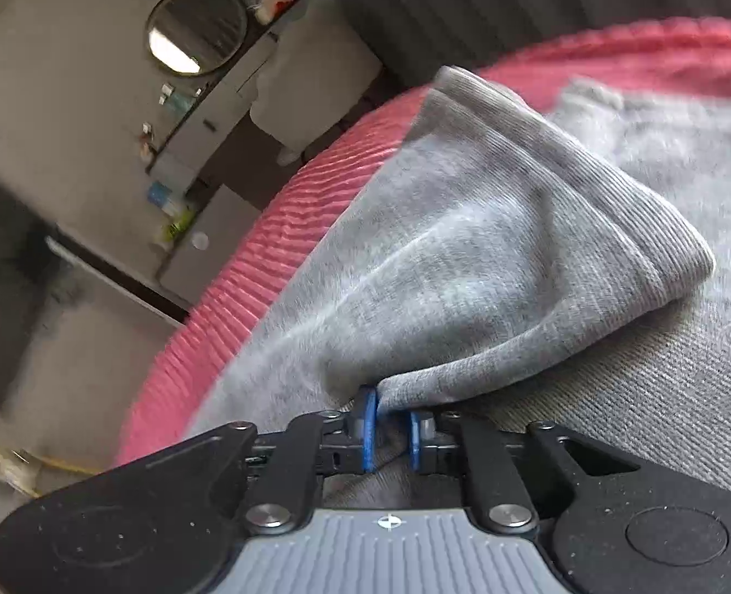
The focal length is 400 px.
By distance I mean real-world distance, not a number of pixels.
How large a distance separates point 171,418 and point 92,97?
1.779 metres

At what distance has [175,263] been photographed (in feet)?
4.698

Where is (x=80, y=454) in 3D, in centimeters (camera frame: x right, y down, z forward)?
(-164.2, 87.0, 180.7)

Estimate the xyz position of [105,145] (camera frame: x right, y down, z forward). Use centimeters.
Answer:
(-117.8, -68.7, 149.8)

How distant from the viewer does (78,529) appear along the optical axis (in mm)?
46

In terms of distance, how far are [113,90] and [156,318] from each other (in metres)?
1.108

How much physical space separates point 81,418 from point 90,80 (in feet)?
5.600

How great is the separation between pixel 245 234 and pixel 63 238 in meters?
0.823

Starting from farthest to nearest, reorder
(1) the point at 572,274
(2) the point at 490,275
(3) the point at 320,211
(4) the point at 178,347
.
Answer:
(4) the point at 178,347
(3) the point at 320,211
(2) the point at 490,275
(1) the point at 572,274

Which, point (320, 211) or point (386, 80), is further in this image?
point (386, 80)

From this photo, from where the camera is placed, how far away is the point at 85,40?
129.7 centimetres

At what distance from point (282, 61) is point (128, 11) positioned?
1056 millimetres

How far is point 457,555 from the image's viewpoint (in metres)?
0.049

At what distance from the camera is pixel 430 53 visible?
4.071 ft

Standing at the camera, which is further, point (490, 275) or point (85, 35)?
point (85, 35)

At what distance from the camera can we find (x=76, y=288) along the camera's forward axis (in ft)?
5.375

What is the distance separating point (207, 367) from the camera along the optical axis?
1.189 feet

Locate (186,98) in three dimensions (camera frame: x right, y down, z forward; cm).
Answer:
(-76.2, -83.6, 147.3)

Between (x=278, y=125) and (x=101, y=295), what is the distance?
1197mm

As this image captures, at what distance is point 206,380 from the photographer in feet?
1.149

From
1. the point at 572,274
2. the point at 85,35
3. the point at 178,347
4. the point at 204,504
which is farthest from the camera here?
the point at 85,35

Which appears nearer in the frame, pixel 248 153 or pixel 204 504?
pixel 204 504

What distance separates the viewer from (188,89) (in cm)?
148.7
